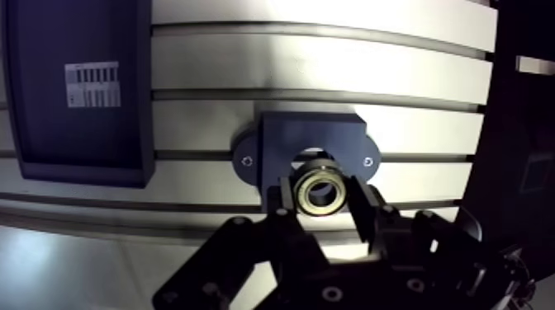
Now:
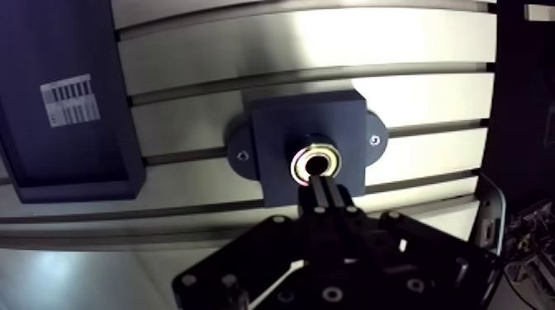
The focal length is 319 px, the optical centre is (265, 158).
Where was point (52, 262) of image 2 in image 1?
[35, 243]
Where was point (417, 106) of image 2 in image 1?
[410, 136]
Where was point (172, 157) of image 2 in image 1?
[180, 155]
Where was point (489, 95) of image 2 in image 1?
[477, 134]
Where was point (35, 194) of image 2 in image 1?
[38, 171]
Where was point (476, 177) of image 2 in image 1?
[456, 208]
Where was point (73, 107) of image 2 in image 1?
[95, 91]
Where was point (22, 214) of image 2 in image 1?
[16, 191]
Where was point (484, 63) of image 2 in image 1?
[476, 104]
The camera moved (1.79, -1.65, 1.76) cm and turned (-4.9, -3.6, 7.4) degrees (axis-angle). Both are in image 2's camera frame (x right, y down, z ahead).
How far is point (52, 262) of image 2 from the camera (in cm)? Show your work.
In image 1: (35, 243)
Lens distortion: too large to triangulate
Depth ~ 27.5 cm
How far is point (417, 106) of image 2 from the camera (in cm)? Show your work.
In image 1: (410, 136)
Lens distortion: too large to triangulate
Depth ~ 22.1 cm
